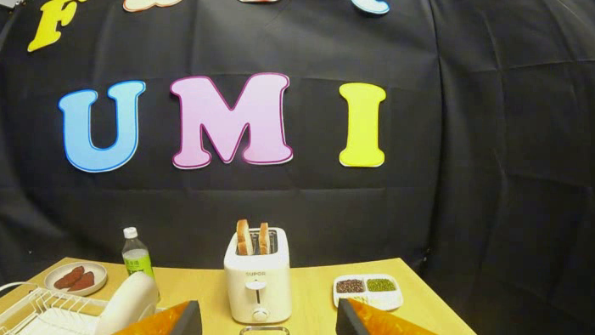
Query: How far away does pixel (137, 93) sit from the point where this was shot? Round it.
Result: The depth is 28 inches.
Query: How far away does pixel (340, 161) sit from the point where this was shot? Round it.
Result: The depth is 33 inches.
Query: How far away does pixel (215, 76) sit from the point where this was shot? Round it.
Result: The depth is 29 inches.
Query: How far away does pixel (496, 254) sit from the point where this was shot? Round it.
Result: The depth is 28 inches.
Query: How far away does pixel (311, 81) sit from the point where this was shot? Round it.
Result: The depth is 32 inches.
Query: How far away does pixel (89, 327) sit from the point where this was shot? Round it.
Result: The depth is 14 inches.
